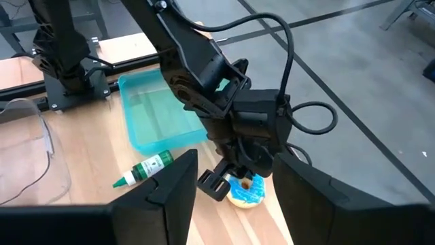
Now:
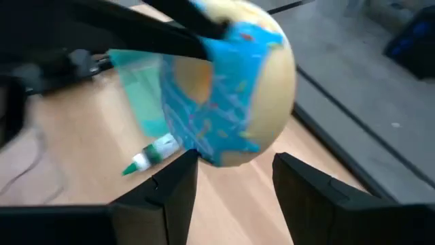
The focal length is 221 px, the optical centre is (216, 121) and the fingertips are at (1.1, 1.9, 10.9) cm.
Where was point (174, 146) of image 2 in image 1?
[159, 167]
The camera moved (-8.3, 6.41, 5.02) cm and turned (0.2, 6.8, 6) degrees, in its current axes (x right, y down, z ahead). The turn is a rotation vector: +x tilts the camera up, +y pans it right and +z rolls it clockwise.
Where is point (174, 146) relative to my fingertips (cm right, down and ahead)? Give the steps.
In image 1: (159, 167)
Lens distortion: small
Without the rotation = (159, 167) rotated by (-0.2, -6.8, -6) degrees = (135, 177)
Parallax in x = 135 - 174 = -39 px
Pixels from centre = 135 - 216 = -81 px
Depth = (focal length · move right - pixels from centre · move ahead) / parallax = (221 · (-8.3) - (-81) · 5.02) / (-39) = (-1834.3 - (-406.62)) / (-39) = -1427.68 / (-39) = 36.6 cm
Right of the camera = (x - centre x) · depth / focal length = (174 - 216) · 36.6 / 221 = -7.0 cm
Down from the camera = (y - centre y) · depth / focal length = (146 - 121) · 36.6 / 221 = 4.1 cm
Offset = (right, down, depth) - fingertips = (-7.0, 4.1, 36.6) - (1.1, 1.9, 10.9) = (-8.1, 2.2, 25.7) cm
Would closing now pinch that exact spot? no
